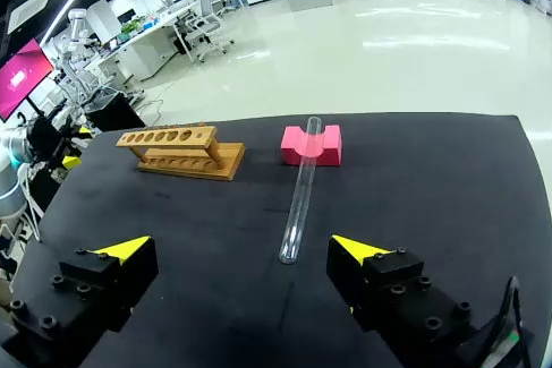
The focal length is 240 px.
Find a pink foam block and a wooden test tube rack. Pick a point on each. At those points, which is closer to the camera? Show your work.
Pink foam block: at (324, 150), depth: about 29.8 cm
Wooden test tube rack: at (196, 159), depth: about 41.2 cm
Compare the depths: 29.8 < 41.2
Answer: pink foam block
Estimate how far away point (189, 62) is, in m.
3.343
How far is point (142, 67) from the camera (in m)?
3.508
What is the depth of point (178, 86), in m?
2.844
